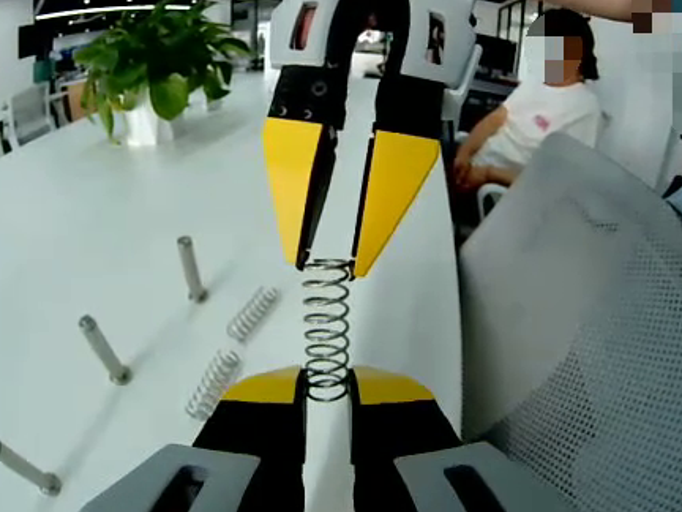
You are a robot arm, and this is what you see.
Given the surface at 89,179 and the surface at 474,117, the farther one from the lens is the surface at 474,117.
The segment joining the surface at 351,155 and the surface at 171,280 has a length of 0.381 metres.
Between the surface at 351,155 and the surface at 422,316, the one closer to the camera is the surface at 422,316.
The surface at 171,280 sits 0.276 metres from the camera.
The distance between the lens and the surface at 191,307 is 0.253 metres.
Looking through the camera, the surface at 289,75 is about 0.108 metres away.
